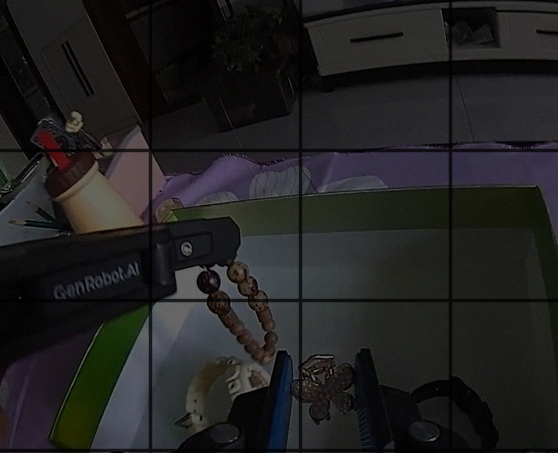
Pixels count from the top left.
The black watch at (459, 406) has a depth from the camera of 172mm.
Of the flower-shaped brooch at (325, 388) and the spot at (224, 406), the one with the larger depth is the spot at (224, 406).
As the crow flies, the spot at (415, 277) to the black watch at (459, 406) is 101mm.
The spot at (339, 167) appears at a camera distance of 395mm.
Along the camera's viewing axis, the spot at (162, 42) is 2842mm out.
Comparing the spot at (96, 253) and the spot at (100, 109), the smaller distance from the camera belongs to the spot at (96, 253).
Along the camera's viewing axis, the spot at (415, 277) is 251mm out.
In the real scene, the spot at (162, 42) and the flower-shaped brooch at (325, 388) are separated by 3360mm, point to point.
